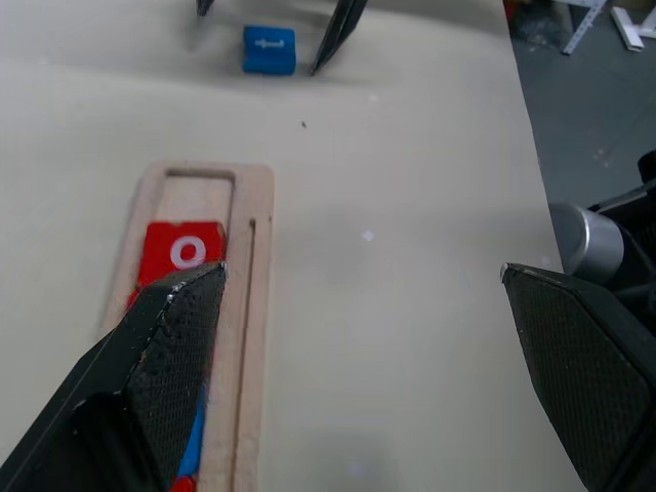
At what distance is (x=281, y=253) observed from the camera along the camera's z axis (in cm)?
17.5

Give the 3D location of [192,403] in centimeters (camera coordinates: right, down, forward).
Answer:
(-2.7, 3.1, 7.9)

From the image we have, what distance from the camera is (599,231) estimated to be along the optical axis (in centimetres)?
33.4

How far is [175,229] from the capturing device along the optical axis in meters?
0.17

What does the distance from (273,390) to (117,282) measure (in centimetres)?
7.3

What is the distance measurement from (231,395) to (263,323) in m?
0.03

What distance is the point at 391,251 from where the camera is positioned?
0.18m

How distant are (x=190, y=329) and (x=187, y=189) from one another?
0.12 meters

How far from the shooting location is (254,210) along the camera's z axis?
182mm

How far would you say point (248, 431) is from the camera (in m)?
0.14

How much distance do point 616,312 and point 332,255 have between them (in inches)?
4.68

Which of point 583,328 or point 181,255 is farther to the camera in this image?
point 181,255

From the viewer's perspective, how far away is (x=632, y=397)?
60 millimetres

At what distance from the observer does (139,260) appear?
162 millimetres

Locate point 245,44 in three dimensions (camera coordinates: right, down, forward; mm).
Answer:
(-47, -115, 228)

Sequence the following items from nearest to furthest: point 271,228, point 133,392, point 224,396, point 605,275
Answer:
1. point 133,392
2. point 224,396
3. point 271,228
4. point 605,275

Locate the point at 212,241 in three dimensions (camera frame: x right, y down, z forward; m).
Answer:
(-0.048, -0.003, 0.168)

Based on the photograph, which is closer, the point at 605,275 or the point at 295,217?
the point at 295,217

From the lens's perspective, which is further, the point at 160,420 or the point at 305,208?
the point at 305,208

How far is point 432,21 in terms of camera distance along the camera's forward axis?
0.917ft

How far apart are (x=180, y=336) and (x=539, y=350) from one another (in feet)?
0.24

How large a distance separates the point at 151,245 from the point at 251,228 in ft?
0.14

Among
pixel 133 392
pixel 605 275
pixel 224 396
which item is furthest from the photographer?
pixel 605 275
